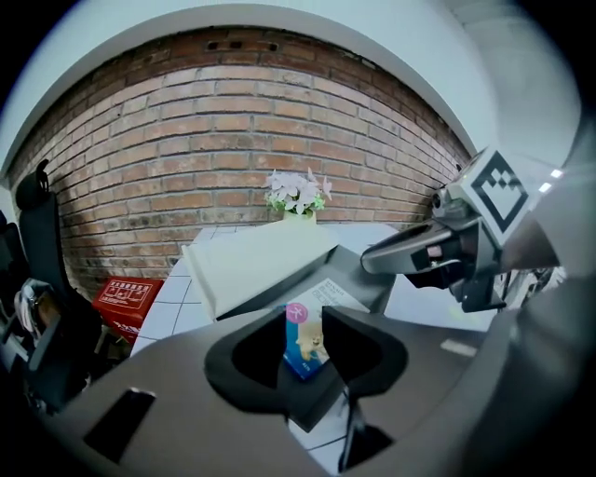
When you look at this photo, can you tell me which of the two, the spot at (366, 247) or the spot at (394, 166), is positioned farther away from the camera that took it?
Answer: the spot at (394, 166)
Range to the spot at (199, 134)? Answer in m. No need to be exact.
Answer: 0.31m
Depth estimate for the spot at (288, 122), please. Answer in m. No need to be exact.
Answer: 0.37m
